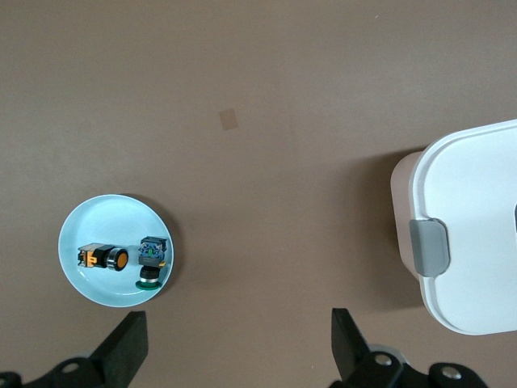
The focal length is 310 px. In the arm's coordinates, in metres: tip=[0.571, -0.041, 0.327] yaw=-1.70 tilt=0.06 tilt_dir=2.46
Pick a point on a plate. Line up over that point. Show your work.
Plate: pixel (90, 234)
Going straight down, the gripper lands at: (261, 207)
Offset right in the picture ≈ -0.280 m
Offset up in the picture ≈ -0.041 m
Picture right, in the arm's axes = (cos(yaw), sin(yaw)) = (cos(-1.70), sin(-1.70)) = (-0.129, -0.992)
Picture up, in the arm's axes = (-sin(yaw), cos(yaw)) = (0.992, -0.129)
Move = offset right × picture right + offset up × picture up = -0.280 × (-0.129, -0.992) + (-0.041) × (0.992, -0.129) = (-0.005, 0.283) m
Goal = tip + move = (0.571, -0.041) + (-0.005, 0.283) = (0.566, 0.242) m
Distance to move = √((-0.005)² + 0.283²) = 0.283 m
Lined up to begin with (within 0.02 m)? 0.283 ≥ 0.02, so no
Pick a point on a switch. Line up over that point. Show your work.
Switch: pixel (103, 259)
Going straight down, the gripper lands at: (261, 207)
Offset right in the picture ≈ -0.240 m
Offset up in the picture ≈ -0.070 m
Picture right, in the arm's axes = (cos(yaw), sin(yaw)) = (cos(-1.70), sin(-1.70)) = (-0.129, -0.992)
Picture up, in the arm's axes = (-sin(yaw), cos(yaw)) = (0.992, -0.129)
Move = offset right × picture right + offset up × picture up = -0.240 × (-0.129, -0.992) + (-0.070) × (0.992, -0.129) = (-0.038, 0.247) m
Goal = tip + move = (0.571, -0.041) + (-0.038, 0.247) = (0.533, 0.206) m
Distance to move = √((-0.038)² + 0.247²) = 0.250 m
Lined up to begin with (within 0.02 m)? 0.250 ≥ 0.02, so no
